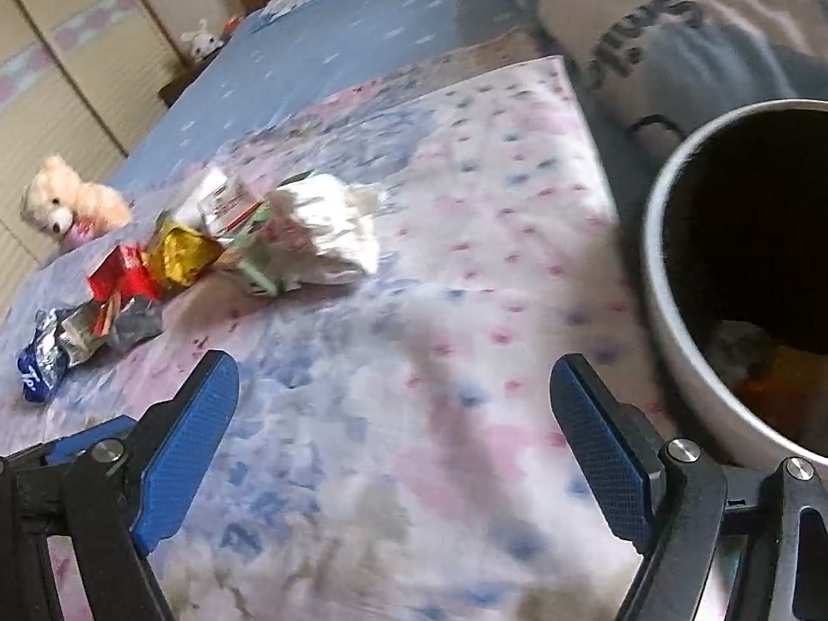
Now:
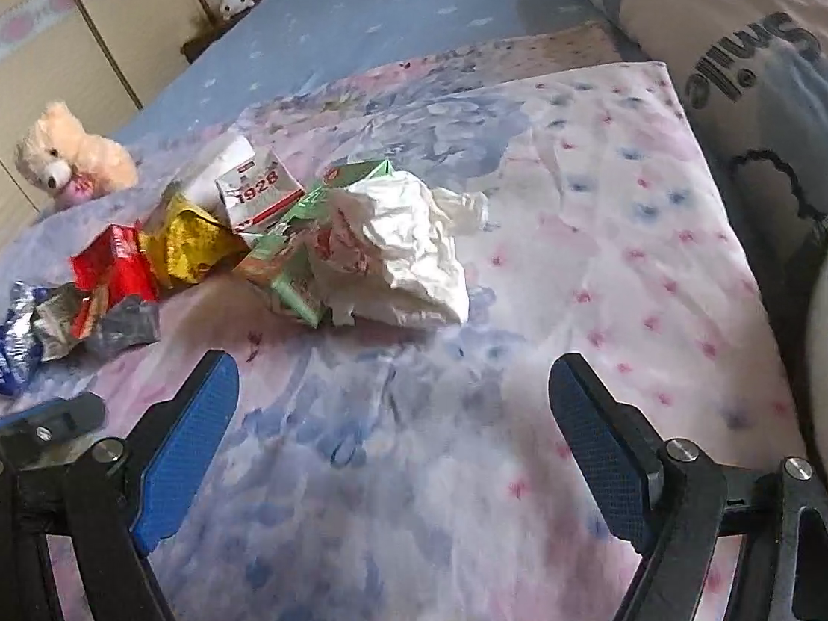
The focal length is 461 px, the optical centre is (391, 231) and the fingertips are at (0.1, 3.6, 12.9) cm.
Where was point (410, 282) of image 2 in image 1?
[331, 250]
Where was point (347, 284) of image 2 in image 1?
[292, 261]
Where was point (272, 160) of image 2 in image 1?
[240, 182]
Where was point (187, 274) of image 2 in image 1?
[181, 278]
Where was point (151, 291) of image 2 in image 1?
[154, 292]
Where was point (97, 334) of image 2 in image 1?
[113, 334]
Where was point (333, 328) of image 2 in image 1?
[287, 294]
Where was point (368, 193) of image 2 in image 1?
[290, 189]
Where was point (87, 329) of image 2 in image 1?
[106, 329]
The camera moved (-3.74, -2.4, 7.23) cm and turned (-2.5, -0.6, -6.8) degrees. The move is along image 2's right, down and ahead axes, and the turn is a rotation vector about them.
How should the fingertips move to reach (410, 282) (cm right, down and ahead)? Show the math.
In image 1: (331, 250)
Lens distortion: small
Corrected for the turn = (331, 250) rotated by (2.5, 0.6, 6.8) degrees = (335, 223)
Parallax in x = 335 - 410 = -75 px
Pixels from centre = 335 - 391 = -56 px
Depth = (focal length * move right - pixels from centre * move ahead) / parallax = (461 * (-3.74) - (-56) * 7.23) / (-75) = (-1724.14 - (-404.88)) / (-75) = -1319.26 / (-75) = 17.6 cm
Right of the camera = (x - centre x) * depth / focal length = (410 - 391) * 17.6 / 461 = 0.7 cm
Down from the camera = (y - centre y) * depth / focal length = (282 - 231) * 17.6 / 461 = 1.9 cm
From the fingertips = (right, down, depth) - fingertips = (0.7, 1.9, 17.6) - (0.1, 3.6, 12.9) = (0.6, -1.7, 4.7) cm
Between the fingers? no
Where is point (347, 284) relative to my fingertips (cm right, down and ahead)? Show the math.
In image 1: (292, 261)
Lens distortion: small
Corrected for the turn = (292, 261) rotated by (2.5, 0.6, 6.8) degrees = (296, 229)
Parallax in y = 229 - 284 = -55 px
Pixels from centre = 229 - 231 = -2 px
Depth = (focal length * move down - pixels from centre * move ahead) / parallax = (461 * (-2.4) - (-2) * 7.23) / (-55) = (-1106.4 - (-14.46)) / (-55) = -1091.94 / (-55) = 19.9 cm
Right of the camera = (x - centre x) * depth / focal length = (347 - 391) * 19.9 / 461 = -1.9 cm
Down from the camera = (y - centre y) * depth / focal length = (284 - 231) * 19.9 / 461 = 2.3 cm
From the fingertips = (right, down, depth) - fingertips = (-1.9, 2.3, 19.9) - (0.1, 3.6, 12.9) = (-2.0, -1.3, 7.0) cm
Between the fingers? no
